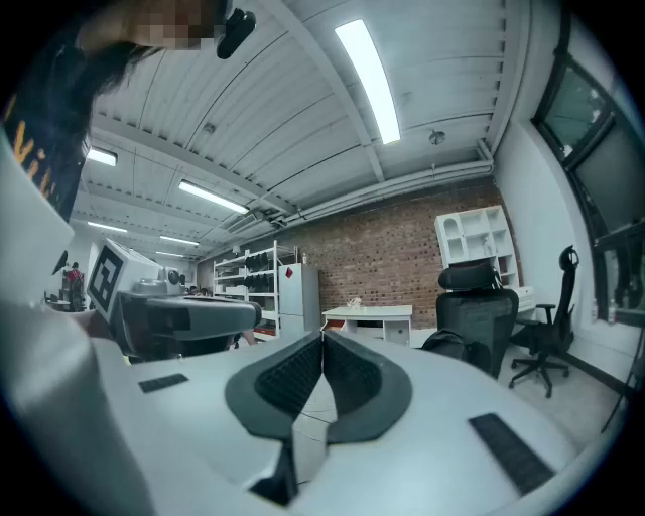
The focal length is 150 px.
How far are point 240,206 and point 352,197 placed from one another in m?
1.820

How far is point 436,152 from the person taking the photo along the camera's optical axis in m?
1.662

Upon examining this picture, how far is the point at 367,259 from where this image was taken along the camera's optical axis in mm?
2421

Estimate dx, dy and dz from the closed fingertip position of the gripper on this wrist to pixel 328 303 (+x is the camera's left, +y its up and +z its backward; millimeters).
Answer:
(-99, -829, -2577)

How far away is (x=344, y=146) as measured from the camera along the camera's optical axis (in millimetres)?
1706

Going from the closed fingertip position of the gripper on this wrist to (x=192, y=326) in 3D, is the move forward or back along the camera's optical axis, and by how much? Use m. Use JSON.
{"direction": "back", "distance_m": 0.023}

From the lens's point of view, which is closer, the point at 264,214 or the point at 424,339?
the point at 424,339

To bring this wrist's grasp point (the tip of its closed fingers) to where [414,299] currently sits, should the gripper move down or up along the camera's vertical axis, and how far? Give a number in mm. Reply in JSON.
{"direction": "down", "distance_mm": 592}

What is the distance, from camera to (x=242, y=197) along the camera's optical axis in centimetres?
259.6

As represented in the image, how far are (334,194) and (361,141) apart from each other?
4.319 feet

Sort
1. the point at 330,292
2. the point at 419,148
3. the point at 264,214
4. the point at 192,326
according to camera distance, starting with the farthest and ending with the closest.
the point at 264,214 → the point at 330,292 → the point at 419,148 → the point at 192,326

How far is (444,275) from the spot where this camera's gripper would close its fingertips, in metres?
0.991

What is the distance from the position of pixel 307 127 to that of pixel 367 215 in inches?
64.12

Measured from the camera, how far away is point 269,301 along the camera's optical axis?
2931 millimetres

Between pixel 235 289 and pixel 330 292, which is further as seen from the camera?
pixel 235 289

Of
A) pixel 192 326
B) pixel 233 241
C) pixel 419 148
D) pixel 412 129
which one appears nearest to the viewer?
pixel 192 326

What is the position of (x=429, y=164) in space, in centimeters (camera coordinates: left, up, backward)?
(-170.1, 144.4, -191.6)

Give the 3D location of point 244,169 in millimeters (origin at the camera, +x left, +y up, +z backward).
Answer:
(1159, 1263, -1927)

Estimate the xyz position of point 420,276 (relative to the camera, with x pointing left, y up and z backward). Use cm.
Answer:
(-141.1, -30.8, -196.5)

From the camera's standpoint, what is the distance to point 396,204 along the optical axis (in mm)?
2271

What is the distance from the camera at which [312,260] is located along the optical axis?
2982 mm

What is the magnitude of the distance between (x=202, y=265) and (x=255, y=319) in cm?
745.2

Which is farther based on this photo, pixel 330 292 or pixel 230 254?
pixel 230 254

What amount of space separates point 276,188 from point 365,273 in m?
2.069

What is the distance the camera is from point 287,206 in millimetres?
2934

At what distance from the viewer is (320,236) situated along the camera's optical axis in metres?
2.960

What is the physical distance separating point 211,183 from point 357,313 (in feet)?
9.996
